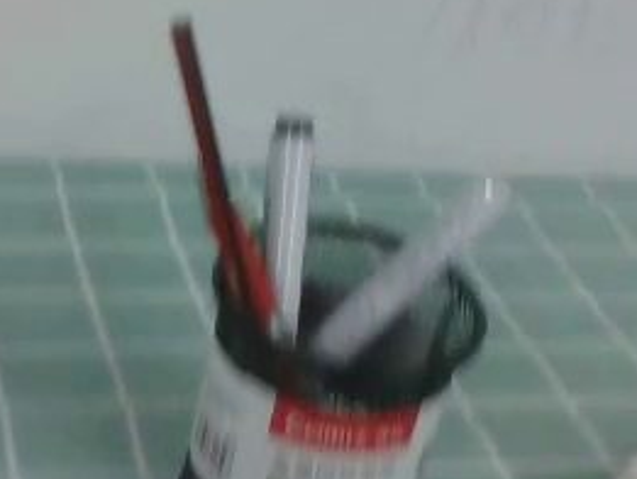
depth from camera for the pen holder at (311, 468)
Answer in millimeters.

That's 465 mm.

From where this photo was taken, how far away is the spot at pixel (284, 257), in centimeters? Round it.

Its depth is about 48 cm.

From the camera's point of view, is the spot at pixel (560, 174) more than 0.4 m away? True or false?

True

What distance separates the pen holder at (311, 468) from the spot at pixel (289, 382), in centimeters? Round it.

Looks like 3 cm.

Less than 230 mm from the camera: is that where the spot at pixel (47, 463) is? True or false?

False

